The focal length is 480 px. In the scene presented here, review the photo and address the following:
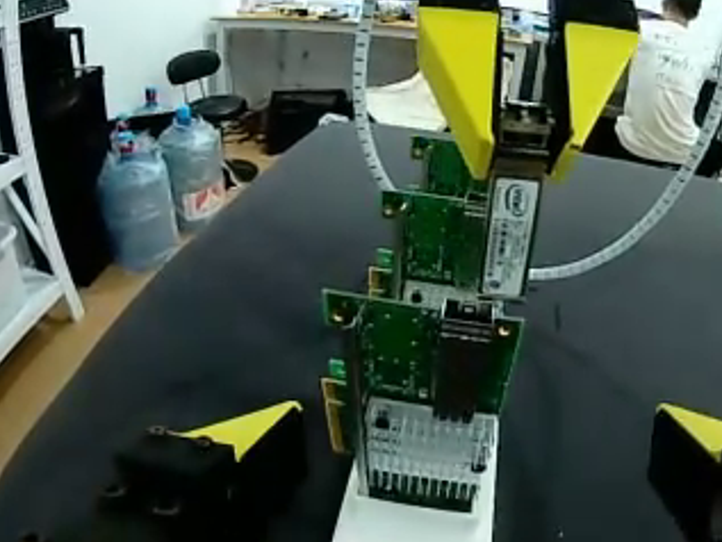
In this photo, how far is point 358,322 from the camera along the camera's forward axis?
15.3 cm

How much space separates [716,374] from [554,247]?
207mm

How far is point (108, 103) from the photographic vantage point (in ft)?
6.109

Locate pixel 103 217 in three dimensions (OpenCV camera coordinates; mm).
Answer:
(-955, -170, 1569)

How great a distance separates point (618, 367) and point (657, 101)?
1744 mm

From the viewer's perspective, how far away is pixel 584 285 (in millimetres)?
397

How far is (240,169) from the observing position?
2346 mm

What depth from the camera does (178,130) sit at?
1689 millimetres

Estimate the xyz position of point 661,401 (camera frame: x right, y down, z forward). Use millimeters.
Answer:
(206, 98, 282)

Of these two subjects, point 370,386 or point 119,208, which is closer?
point 370,386

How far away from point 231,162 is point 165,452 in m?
2.470

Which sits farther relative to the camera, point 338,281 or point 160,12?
point 160,12

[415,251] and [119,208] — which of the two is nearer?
[415,251]

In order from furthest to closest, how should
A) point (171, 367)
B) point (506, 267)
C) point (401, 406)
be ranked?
point (171, 367)
point (401, 406)
point (506, 267)

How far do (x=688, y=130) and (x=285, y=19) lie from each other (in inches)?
80.94

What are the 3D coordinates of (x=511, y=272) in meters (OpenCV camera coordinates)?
(0.040, 0.001, 0.125)

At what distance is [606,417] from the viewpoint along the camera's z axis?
27.7cm

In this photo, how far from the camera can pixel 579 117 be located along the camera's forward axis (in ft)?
0.317

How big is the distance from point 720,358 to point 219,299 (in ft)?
1.370

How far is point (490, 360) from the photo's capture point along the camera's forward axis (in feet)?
0.488

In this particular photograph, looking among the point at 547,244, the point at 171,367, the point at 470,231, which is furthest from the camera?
the point at 547,244

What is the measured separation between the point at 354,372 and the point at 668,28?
6.553 feet

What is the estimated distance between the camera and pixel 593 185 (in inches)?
22.52
